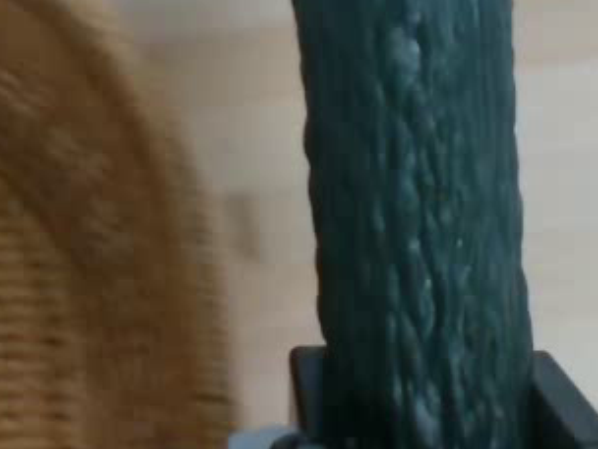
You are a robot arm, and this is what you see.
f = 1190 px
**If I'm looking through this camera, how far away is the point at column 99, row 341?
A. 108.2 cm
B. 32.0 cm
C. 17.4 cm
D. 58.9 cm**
B

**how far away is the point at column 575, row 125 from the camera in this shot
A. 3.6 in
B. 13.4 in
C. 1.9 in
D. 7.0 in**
B

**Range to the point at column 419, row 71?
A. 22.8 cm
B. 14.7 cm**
B

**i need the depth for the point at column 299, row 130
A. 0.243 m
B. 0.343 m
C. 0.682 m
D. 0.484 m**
B

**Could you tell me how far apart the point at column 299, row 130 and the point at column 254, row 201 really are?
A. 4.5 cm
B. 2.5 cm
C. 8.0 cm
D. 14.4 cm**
B

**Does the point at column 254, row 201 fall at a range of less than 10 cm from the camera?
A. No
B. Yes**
A

